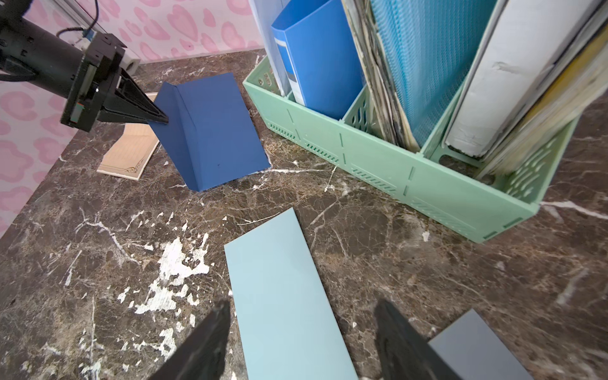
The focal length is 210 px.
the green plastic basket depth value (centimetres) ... 18.3
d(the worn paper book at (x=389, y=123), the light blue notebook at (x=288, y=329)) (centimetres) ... 23.0
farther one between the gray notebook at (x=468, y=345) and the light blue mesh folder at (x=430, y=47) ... gray notebook
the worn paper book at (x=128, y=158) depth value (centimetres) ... 44.3
